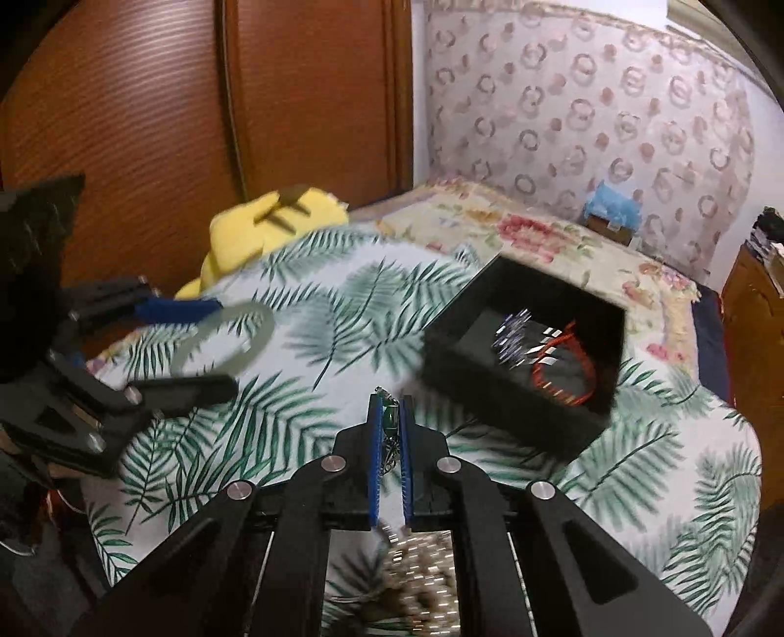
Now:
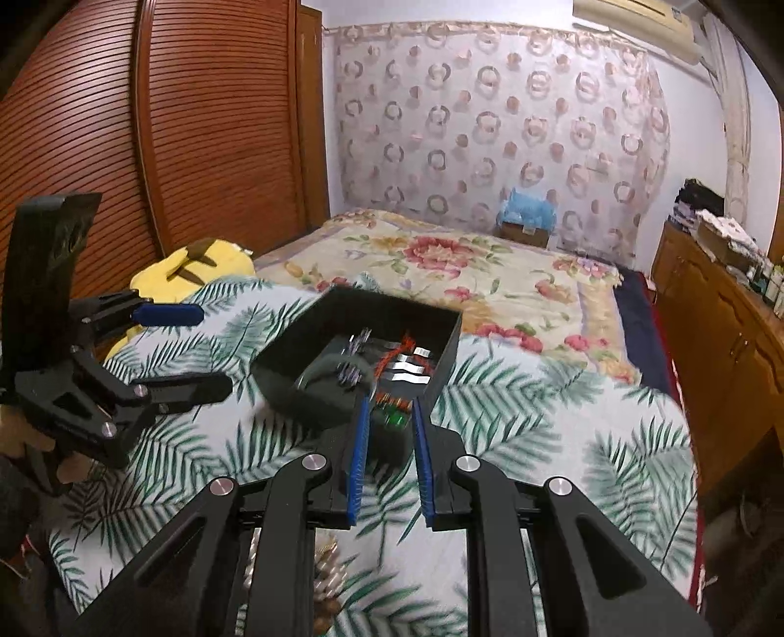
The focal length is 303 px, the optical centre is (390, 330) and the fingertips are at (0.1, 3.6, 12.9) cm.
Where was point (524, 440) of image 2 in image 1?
[659, 446]
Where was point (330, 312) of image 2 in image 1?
[495, 284]
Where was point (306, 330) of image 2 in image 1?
[472, 298]
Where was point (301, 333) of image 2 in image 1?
[467, 302]
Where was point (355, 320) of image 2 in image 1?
[512, 297]
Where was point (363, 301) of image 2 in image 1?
[528, 277]
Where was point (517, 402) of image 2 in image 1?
[653, 407]
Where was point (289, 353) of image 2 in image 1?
[454, 320]
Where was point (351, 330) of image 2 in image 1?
[505, 306]
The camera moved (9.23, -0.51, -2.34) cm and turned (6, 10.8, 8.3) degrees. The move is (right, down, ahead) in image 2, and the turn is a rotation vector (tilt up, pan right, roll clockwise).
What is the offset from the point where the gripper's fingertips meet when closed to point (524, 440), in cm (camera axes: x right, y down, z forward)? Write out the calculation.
Same point in image 1: (659, 446)
Lens distortion: too large to triangulate
Depth by eye ≈ 21.1 cm
Right of the camera ≈ 10.5 cm
Down from the camera ≈ 8.7 cm
From the fingertips = (right, down, depth) − fingertips = (10.5, 8.7, 21.1) − (0.1, 3.6, 12.9) = (10.4, 5.1, 8.2) cm
Between the fingers? no
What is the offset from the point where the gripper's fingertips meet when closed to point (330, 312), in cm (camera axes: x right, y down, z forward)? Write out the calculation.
Same point in image 1: (495, 284)
Lens distortion: small
With the camera's turn undone = (495, 284) rotated by (-6, -10.8, -8.3) degrees = (429, 308)
Shift in x = 429 − 330 = 99 px
Pixels from centre = 429 − 390 = 39 px
Depth = (focal length × move right − pixels from centre × move ahead) / shift = (303 × 9.23 − 39 × (-2.34)) / 99 = (2796.69 − (-91.26)) / 99 = 2887.95 / 99 = 29.2 cm
Right of the camera = (x − centre x) × depth / focal length = (330 − 390) × 29.2 / 303 = -5.8 cm
Down from the camera = (y − centre y) × depth / focal length = (312 − 330) × 29.2 / 303 = -1.7 cm
From the fingertips = (right, down, depth) − fingertips = (-5.8, -1.7, 29.2) − (0.1, 3.6, 12.9) = (-5.9, -5.3, 16.3) cm
Between the fingers? no
